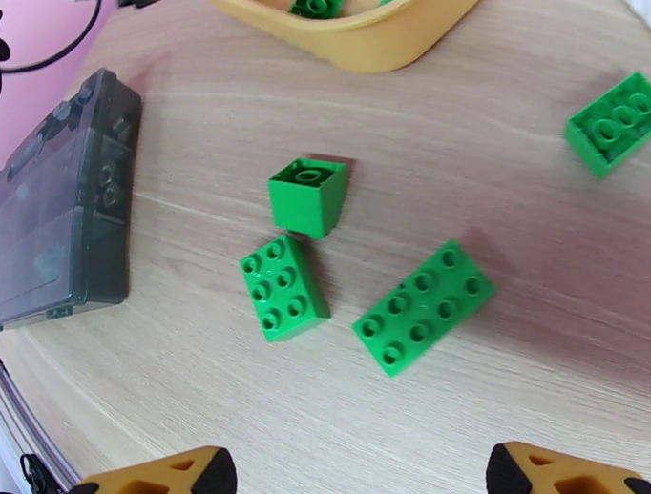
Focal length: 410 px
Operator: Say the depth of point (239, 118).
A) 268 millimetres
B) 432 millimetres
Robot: A
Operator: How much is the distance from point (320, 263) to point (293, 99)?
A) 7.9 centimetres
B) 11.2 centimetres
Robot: B
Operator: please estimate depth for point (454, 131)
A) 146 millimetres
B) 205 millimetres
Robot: B
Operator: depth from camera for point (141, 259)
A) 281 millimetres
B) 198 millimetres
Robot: A
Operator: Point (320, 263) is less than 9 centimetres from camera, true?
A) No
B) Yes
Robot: A
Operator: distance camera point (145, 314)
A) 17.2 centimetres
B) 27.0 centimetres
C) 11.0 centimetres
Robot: B
